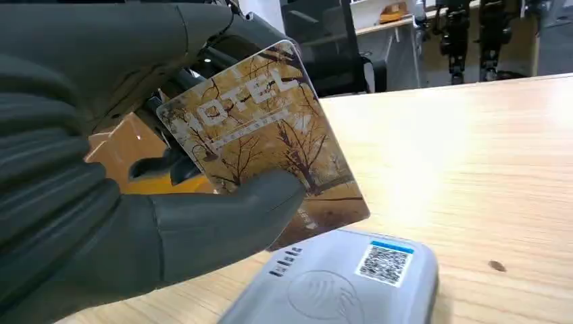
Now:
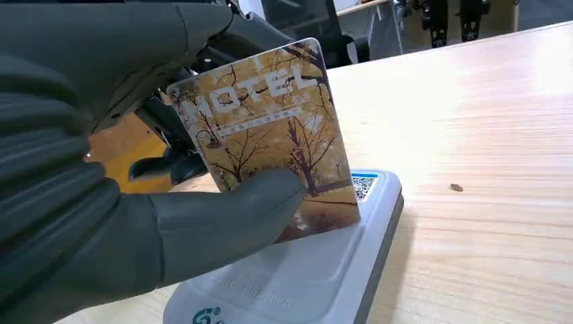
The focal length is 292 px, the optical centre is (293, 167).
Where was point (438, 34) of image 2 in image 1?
[457, 60]
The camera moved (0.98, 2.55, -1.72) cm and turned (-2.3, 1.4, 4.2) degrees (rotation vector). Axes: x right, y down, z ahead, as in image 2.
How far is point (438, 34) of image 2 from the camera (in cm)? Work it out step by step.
In image 1: (457, 60)
Lens distortion: small
With the camera's turn undone = (457, 60) rotated by (2.3, -1.4, -4.2) degrees = (442, 36)
Parallax in x = 442 − 438 = 4 px, too small to triangulate
Depth by eye ≈ 184.1 cm
